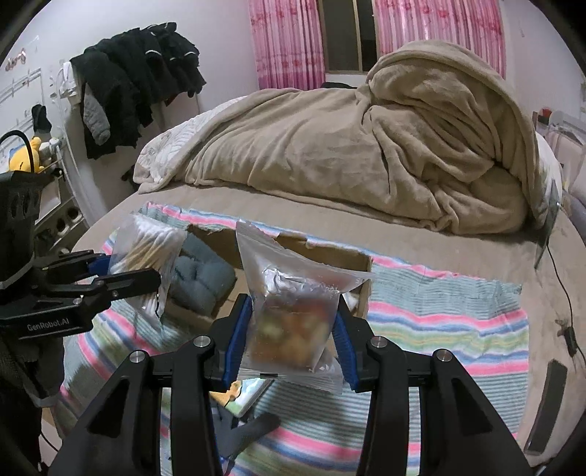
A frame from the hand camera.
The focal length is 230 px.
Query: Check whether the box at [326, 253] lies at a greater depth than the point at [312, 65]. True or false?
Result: False
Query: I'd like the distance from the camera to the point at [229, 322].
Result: 9.2 cm
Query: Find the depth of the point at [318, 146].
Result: 44.3 cm
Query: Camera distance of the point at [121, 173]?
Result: 142.8 cm
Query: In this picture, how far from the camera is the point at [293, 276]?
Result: 10.1 cm
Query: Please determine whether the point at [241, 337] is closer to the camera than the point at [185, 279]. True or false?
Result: True
